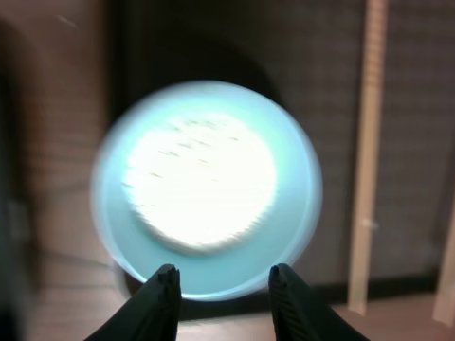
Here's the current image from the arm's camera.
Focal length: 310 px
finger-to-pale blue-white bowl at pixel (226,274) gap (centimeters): 11.5
